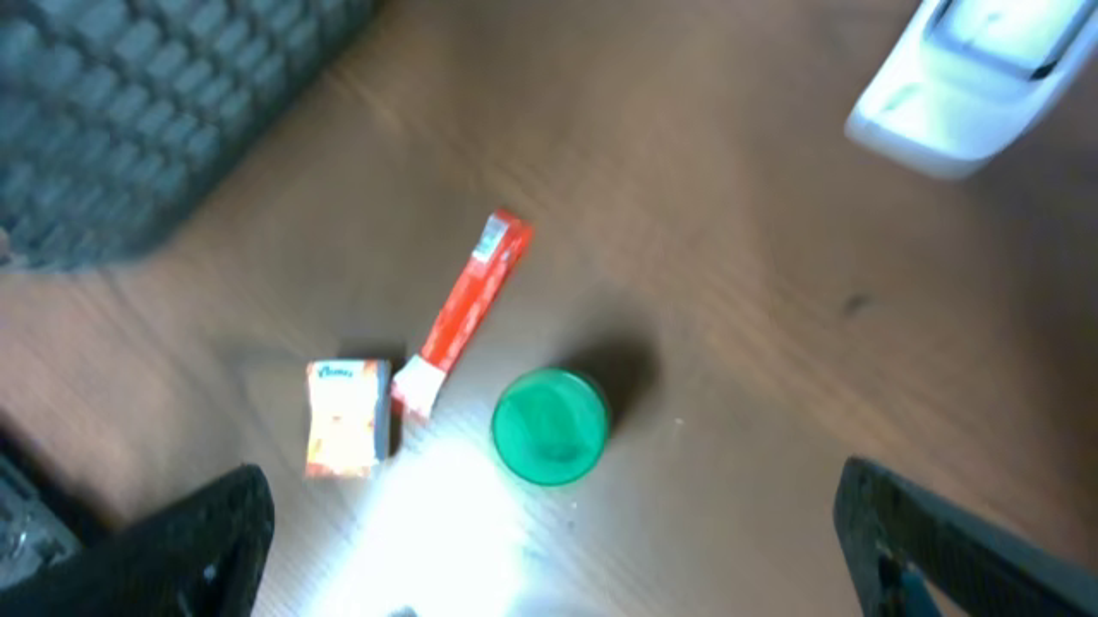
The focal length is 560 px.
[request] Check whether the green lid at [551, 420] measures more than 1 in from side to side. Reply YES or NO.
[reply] YES
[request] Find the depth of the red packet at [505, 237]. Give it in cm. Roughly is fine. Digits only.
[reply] 41
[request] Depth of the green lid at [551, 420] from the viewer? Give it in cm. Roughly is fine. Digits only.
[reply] 31
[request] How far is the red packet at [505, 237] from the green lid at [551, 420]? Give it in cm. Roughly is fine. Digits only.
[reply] 15
